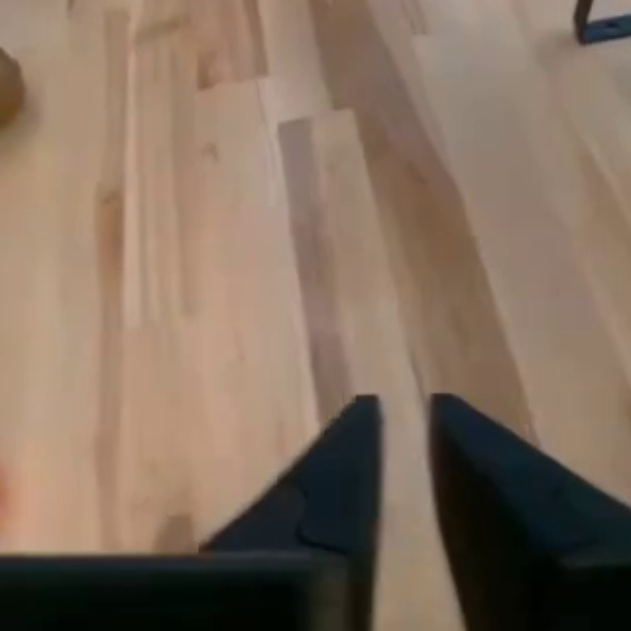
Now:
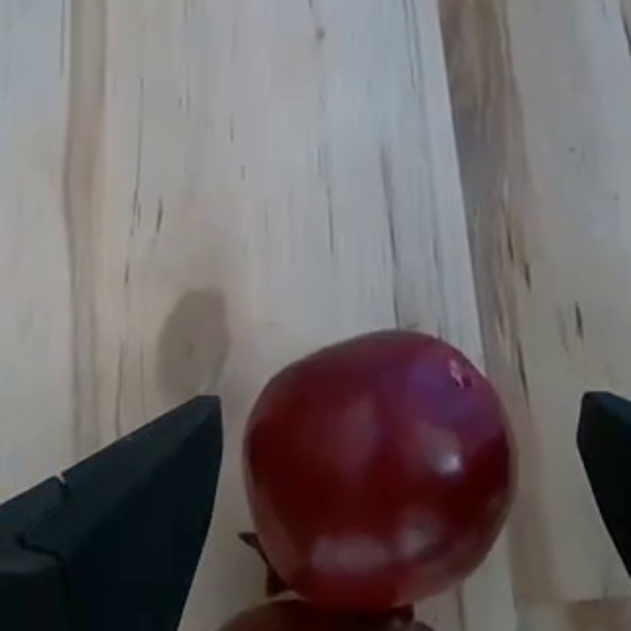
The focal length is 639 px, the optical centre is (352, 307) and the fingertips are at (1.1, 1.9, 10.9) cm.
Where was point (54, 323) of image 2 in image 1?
[90, 541]
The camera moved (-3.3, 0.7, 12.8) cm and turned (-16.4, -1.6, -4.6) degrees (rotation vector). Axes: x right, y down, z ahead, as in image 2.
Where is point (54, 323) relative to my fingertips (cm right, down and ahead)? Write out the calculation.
Match in image 1: (90, 541)
Lens distortion: small
Without the rotation = (90, 541) rotated by (16.4, 1.6, 4.6) degrees = (115, 328)
Parallax in x = 115 − 54 = 61 px
Pixels from centre = 115 − 352 = -237 px
Depth = (focal length × move right − pixels from centre × move ahead) ÷ parallax = (639 × (-3.3) − (-237) × 12.8) ÷ 61 = (-2108.7 − (-3033.6)) ÷ 61 = 924.9 ÷ 61 = 15.2 cm
Right of the camera = (x − centre x) × depth ÷ focal length = (54 − 352) × 15.2 ÷ 639 = -7.1 cm
Down from the camera = (y − centre y) × depth ÷ focal length = (323 − 307) × 15.2 ÷ 639 = 0.4 cm
From the fingertips = (right, down, depth) − fingertips = (-7.1, 0.4, 15.2) − (1.1, 1.9, 10.9) = (-8.2, -1.5, 4.3) cm
Would closing now pinch that exact spot? no
